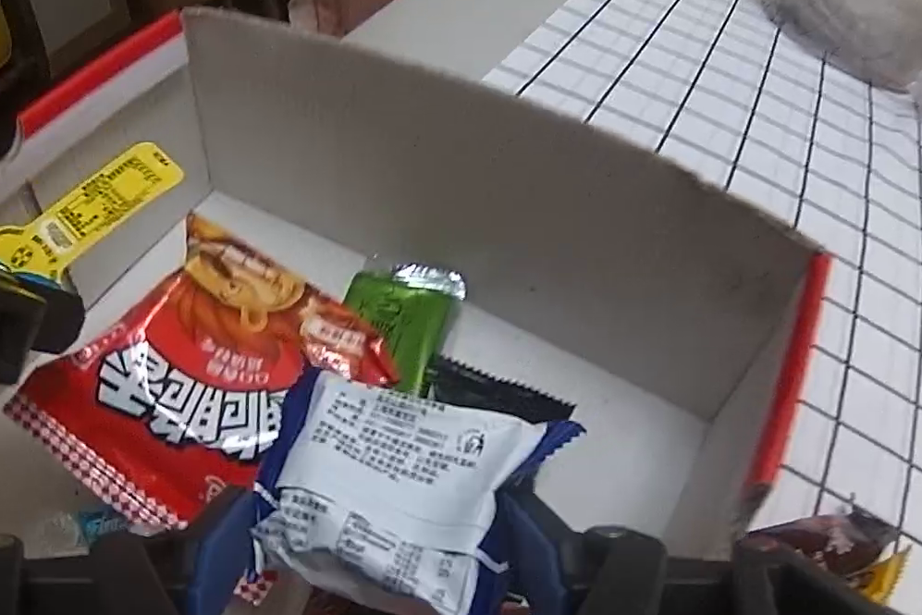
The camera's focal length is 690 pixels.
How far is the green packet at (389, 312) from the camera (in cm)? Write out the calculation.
True size ≈ 4.6 cm
Edge pixels: (347, 292), (443, 339)
Size in the image = √((443 − 347)² + (339 − 292)²) = 107 px
Distance = focal length × true size ÷ size in the image = 690 × 4.6 ÷ 107 = 29.7 cm
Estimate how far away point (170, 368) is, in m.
0.207
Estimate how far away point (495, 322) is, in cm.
30.2
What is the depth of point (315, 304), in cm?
23.8
